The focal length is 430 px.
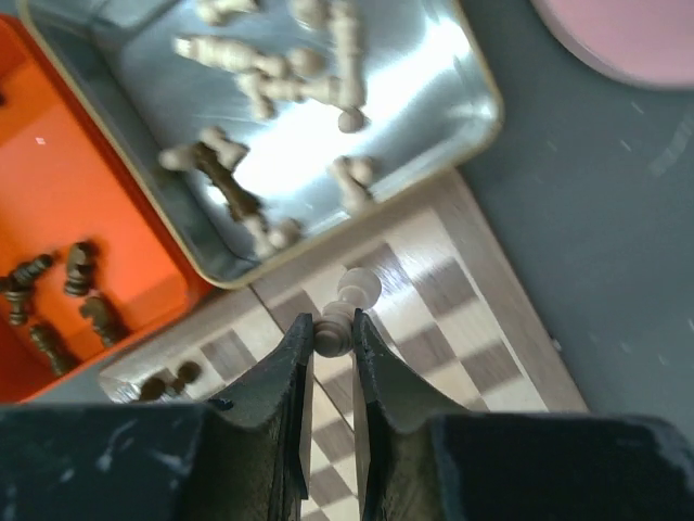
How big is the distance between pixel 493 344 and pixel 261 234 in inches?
6.39

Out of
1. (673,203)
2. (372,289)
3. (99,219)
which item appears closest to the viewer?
(372,289)

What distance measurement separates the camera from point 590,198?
26.0 centimetres

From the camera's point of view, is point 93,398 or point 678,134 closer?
point 678,134

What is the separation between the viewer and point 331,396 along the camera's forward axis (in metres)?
0.29

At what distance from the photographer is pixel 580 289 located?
27.7 centimetres

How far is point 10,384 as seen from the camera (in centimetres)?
29.8

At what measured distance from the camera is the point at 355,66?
234 millimetres

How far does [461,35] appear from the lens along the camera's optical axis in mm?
196

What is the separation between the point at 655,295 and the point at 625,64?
149 mm

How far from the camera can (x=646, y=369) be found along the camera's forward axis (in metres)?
0.29

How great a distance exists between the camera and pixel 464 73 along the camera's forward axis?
24.0 cm

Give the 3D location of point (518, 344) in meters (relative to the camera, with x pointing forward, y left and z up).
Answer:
(0.266, -0.108, -0.051)

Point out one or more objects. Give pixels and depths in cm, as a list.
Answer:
- board [477, 338]: 26.7 cm

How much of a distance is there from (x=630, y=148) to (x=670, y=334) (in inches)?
5.09

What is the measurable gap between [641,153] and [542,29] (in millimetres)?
94

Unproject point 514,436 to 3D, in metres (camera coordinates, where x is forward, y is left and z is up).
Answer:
(0.032, -0.013, -0.013)

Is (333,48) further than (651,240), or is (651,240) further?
(651,240)
